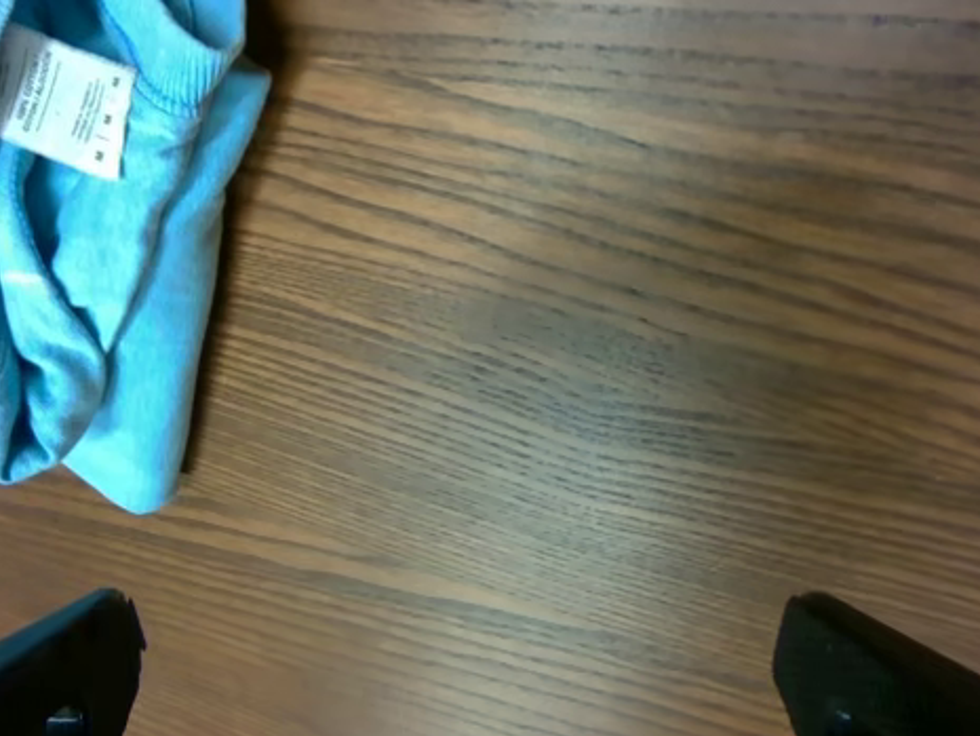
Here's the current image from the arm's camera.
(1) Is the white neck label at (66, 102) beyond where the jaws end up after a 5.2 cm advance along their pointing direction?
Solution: yes
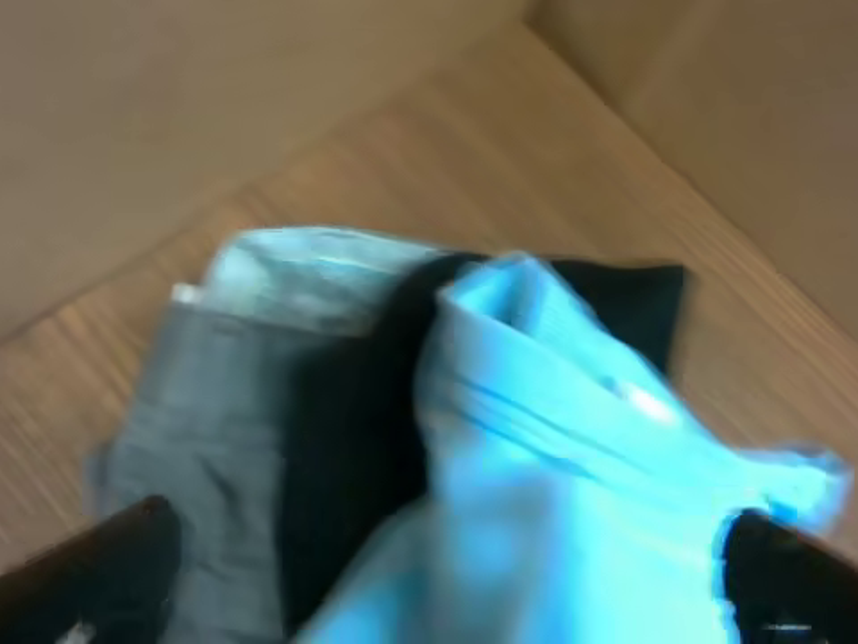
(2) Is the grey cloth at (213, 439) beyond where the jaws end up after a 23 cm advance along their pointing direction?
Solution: no
